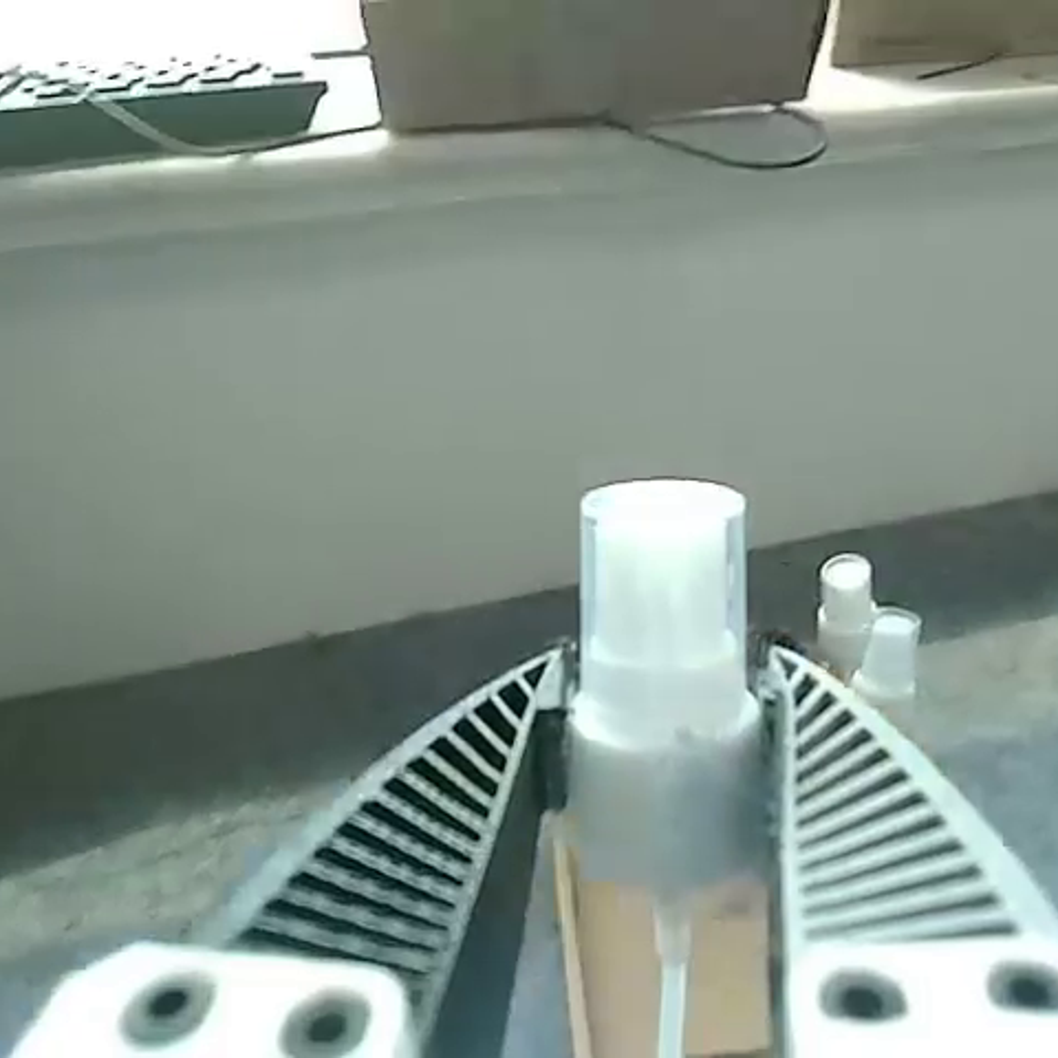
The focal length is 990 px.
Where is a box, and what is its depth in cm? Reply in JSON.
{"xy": [461, 65], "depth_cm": 41.2}
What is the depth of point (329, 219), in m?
0.46
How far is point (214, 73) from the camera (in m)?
0.41
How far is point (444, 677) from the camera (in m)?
0.51
